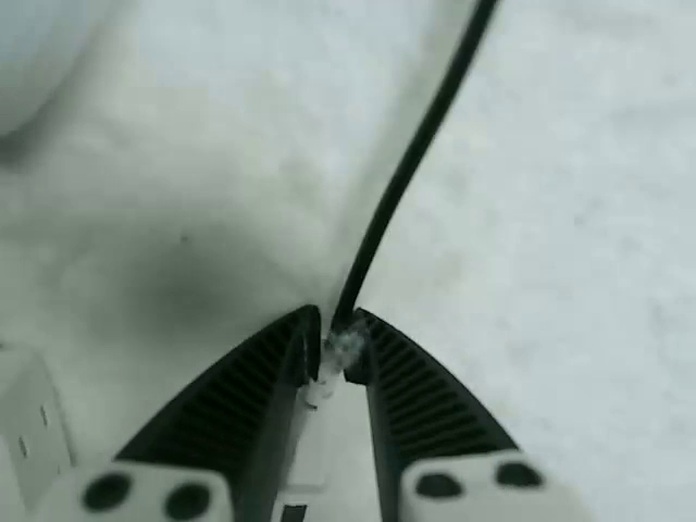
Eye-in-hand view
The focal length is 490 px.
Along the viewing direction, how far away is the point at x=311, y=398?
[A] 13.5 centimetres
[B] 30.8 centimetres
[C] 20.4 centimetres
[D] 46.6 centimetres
A
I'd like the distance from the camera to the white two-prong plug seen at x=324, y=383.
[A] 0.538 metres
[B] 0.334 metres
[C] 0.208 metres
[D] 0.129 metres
D
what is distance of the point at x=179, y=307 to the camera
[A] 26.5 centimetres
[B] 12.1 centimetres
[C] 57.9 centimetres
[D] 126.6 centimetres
B
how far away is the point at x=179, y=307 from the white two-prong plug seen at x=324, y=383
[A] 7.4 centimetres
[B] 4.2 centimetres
B
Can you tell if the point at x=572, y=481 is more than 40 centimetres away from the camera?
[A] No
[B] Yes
A
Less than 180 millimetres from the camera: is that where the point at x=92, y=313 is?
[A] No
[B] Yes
B
